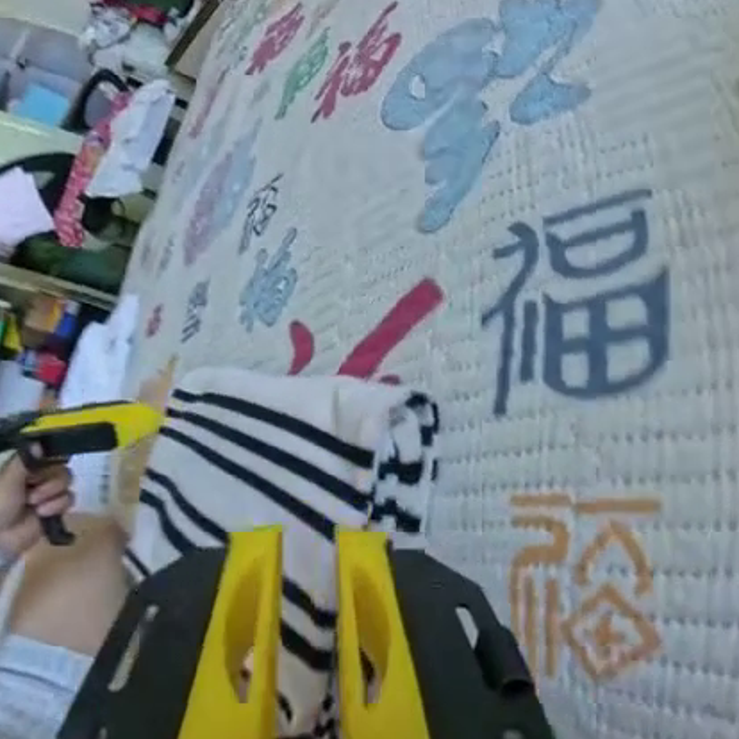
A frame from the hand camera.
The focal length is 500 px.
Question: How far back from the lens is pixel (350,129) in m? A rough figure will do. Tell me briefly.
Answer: Along the camera's viewing axis, pixel (350,129) is 0.39 m out.

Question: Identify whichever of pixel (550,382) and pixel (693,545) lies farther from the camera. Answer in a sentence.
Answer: Between pixel (550,382) and pixel (693,545), the greater distance from the camera belongs to pixel (550,382).

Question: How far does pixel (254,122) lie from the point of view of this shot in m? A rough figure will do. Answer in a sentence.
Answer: Relative to the camera, pixel (254,122) sits at a depth of 0.63 m.

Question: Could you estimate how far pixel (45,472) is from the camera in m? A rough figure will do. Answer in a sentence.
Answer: From where the picture was taken, pixel (45,472) is about 0.39 m away.

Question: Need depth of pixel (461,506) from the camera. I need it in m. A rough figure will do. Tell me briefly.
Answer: The range from the camera to pixel (461,506) is 0.20 m.

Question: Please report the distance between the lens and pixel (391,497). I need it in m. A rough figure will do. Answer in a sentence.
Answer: The distance from the camera to pixel (391,497) comes out to 0.21 m.

